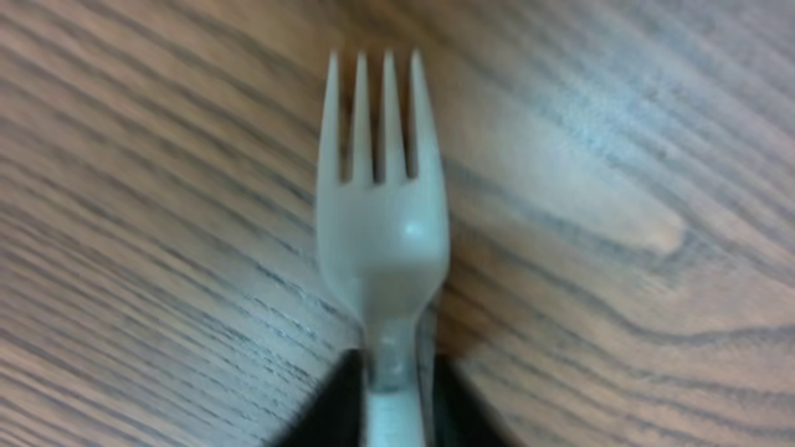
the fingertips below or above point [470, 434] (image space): Above
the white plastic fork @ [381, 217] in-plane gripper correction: Left 0 cm, up 4 cm
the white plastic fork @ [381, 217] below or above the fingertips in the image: Above
